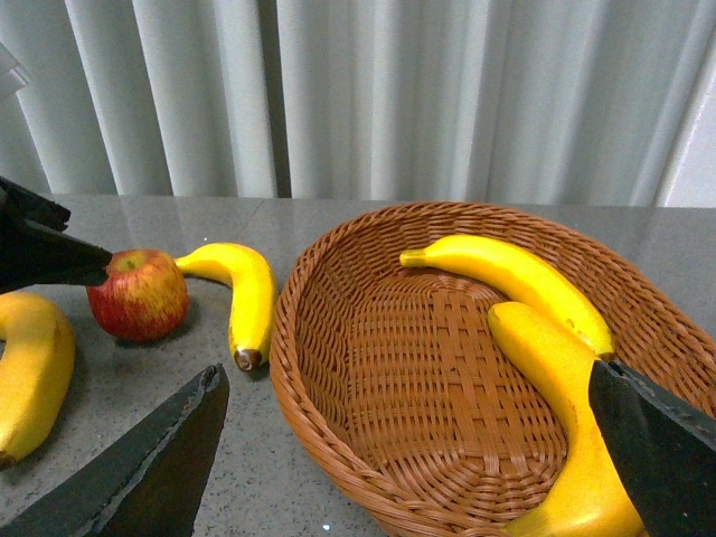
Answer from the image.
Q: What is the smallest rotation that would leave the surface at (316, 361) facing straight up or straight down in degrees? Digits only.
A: 56
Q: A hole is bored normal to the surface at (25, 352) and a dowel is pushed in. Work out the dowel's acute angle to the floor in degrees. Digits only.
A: 84
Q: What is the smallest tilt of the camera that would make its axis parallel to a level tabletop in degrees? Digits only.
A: 29
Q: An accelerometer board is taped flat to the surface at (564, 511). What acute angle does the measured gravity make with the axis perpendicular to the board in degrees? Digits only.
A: 29
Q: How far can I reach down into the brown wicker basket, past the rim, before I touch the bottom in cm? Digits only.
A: 6
